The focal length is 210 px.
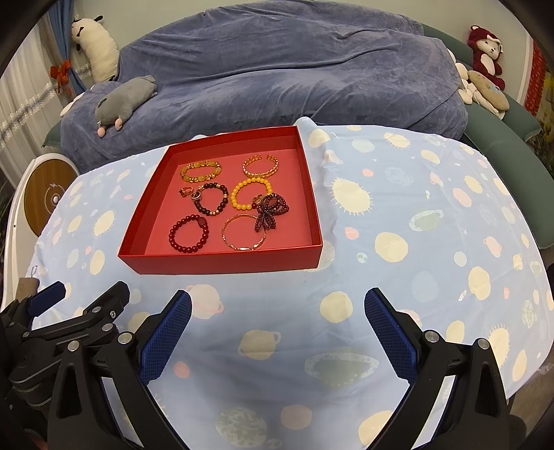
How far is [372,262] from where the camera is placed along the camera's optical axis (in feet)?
0.774

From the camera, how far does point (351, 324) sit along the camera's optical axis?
0.650 feet

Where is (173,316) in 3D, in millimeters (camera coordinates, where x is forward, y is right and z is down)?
(80, -45, 36)

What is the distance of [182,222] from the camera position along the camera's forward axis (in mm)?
290

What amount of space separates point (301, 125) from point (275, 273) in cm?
31.5

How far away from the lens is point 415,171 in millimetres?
326

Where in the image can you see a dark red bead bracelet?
(189, 234)

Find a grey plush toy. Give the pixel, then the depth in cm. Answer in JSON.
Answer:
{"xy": [125, 99], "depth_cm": 71.8}

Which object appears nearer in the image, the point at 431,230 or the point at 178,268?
the point at 178,268

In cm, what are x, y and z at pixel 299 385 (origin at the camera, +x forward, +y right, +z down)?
(16.8, 2.1, 14.7)

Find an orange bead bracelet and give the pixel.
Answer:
(251, 193)

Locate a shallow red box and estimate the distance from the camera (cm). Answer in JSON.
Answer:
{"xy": [222, 265], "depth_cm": 22.3}

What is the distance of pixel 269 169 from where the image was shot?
1.129 feet

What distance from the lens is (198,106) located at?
2.445ft

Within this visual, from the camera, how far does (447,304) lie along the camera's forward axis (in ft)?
0.624

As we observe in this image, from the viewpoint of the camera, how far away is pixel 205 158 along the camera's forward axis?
1.234 feet

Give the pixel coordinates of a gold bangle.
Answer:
(244,233)

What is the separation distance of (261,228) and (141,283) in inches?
7.19

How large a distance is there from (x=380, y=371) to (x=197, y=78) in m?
1.419

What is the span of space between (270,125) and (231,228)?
0.673m

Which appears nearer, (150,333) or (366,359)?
(150,333)

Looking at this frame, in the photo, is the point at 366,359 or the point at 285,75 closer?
the point at 366,359
